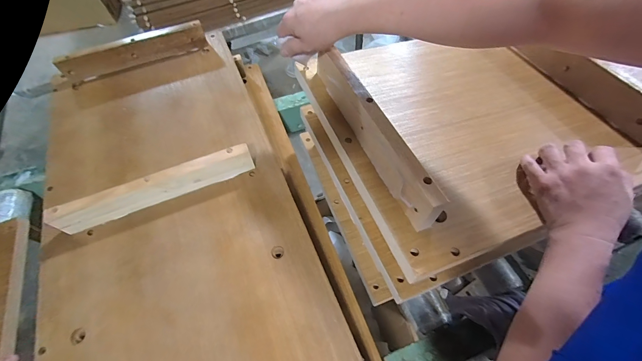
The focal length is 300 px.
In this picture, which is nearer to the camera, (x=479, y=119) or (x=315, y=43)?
(x=315, y=43)

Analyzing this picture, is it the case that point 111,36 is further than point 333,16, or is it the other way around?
point 111,36

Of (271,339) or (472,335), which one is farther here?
(472,335)

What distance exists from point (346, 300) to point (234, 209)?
0.238 metres

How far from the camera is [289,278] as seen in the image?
44.2cm

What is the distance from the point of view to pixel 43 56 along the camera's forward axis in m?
0.967

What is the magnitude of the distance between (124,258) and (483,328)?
588mm

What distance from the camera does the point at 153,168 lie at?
547 millimetres

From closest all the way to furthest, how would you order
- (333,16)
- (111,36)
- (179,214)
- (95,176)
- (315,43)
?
(333,16) < (315,43) < (179,214) < (95,176) < (111,36)

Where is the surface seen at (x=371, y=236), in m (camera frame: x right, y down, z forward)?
(0.075, 0.083, 0.440)

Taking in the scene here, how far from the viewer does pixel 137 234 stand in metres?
0.484

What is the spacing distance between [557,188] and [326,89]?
13.07 inches

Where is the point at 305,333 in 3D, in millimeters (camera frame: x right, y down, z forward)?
(-22, 209, 405)

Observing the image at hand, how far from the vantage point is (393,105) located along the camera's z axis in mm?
457

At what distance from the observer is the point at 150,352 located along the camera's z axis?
39.4cm

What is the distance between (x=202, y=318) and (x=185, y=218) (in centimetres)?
16.5

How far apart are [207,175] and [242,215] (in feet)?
0.304

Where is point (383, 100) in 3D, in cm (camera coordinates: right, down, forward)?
(9.8, -12.6, 46.5)

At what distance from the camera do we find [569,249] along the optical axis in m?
0.315

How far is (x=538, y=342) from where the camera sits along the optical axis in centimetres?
28.0

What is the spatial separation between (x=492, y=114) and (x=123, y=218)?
618mm

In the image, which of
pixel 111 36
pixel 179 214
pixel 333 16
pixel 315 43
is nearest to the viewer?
pixel 333 16

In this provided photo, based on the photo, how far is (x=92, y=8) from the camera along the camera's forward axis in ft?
3.252
